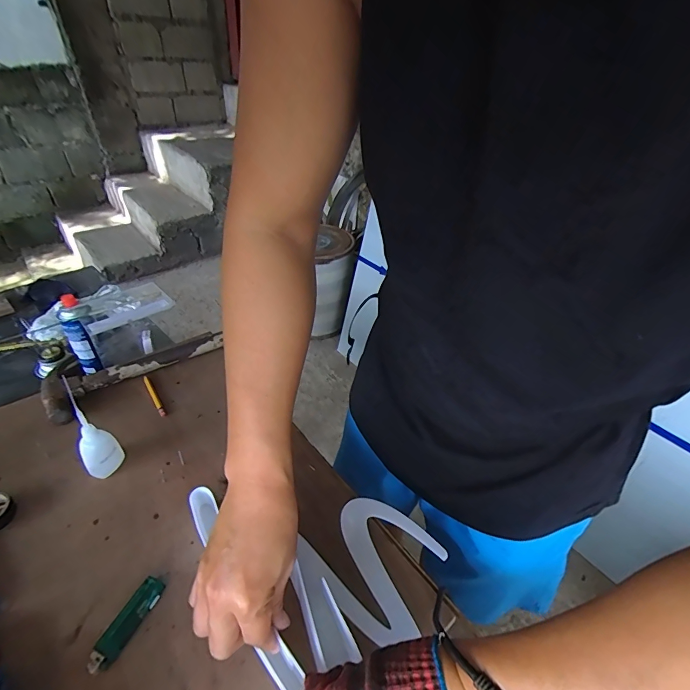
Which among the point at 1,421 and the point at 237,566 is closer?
the point at 237,566

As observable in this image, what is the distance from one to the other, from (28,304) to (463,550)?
1.25 metres

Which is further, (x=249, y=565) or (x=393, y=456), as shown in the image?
(x=393, y=456)

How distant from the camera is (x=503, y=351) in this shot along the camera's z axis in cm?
26.5

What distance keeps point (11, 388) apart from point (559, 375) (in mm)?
1093

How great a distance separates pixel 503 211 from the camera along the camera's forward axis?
0.660ft

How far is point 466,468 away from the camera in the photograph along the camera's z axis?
0.43 meters

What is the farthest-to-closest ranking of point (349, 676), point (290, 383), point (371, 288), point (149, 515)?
point (371, 288)
point (149, 515)
point (290, 383)
point (349, 676)

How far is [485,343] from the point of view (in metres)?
0.27

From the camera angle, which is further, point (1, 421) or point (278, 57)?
point (1, 421)

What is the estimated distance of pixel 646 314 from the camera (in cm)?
19.6

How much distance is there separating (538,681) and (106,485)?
0.50 meters

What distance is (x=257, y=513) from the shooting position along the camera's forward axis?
31.8 cm

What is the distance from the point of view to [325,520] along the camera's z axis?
0.47 metres

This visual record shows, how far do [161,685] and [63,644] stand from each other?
104mm

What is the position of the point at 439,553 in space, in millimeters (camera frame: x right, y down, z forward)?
(108, 240, 441)

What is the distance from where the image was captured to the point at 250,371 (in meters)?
0.35

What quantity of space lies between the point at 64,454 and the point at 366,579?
43.2 centimetres

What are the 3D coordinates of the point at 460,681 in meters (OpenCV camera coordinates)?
(0.077, 0.223, 0.255)

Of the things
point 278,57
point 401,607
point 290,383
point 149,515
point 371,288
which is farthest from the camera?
point 371,288

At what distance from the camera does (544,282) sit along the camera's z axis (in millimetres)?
220

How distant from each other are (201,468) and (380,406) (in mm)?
257

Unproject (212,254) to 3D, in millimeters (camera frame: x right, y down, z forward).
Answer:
(-907, -620, 2626)
